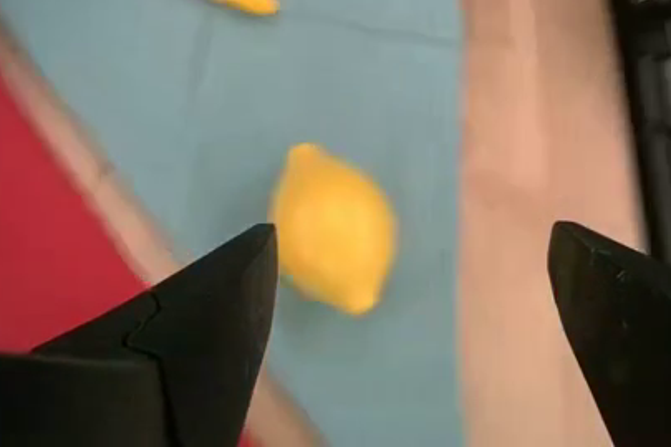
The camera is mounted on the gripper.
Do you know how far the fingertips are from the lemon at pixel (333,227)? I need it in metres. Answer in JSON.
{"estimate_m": 0.066}
